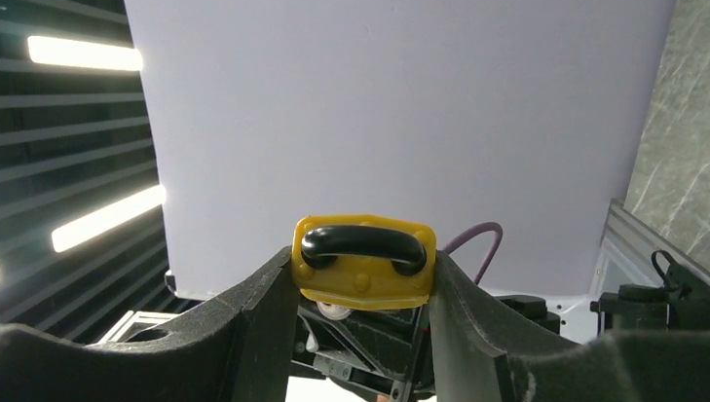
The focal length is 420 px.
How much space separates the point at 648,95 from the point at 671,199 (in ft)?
0.620

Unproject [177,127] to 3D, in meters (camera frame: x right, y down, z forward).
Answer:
(-0.328, -0.136, 0.806)

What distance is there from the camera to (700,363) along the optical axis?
0.099 ft

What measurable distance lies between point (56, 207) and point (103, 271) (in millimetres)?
536

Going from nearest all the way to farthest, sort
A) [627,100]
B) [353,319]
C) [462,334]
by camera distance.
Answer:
1. [462,334]
2. [353,319]
3. [627,100]

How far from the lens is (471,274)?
2.700 feet

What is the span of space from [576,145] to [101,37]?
9.531 feet

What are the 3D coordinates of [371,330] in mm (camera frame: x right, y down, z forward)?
(9, 69, 225)

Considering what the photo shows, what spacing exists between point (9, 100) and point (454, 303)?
2706 mm

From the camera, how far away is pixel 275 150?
79.1 centimetres

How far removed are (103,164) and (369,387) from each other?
3.002 meters

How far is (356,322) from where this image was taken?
22.4 centimetres

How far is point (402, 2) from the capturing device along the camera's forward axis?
66.0cm

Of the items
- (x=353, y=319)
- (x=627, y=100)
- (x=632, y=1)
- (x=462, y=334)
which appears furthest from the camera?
(x=627, y=100)

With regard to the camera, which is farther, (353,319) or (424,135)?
(424,135)

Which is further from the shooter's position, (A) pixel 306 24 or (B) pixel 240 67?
(B) pixel 240 67

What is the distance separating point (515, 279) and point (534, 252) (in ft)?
0.223

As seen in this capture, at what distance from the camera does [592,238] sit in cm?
76.0

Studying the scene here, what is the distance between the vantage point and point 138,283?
3087 mm

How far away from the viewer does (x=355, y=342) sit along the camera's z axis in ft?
0.735

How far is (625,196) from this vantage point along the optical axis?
0.716 metres

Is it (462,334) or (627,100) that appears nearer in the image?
(462,334)

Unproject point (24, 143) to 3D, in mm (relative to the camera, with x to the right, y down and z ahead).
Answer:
(-1676, -292, 2243)
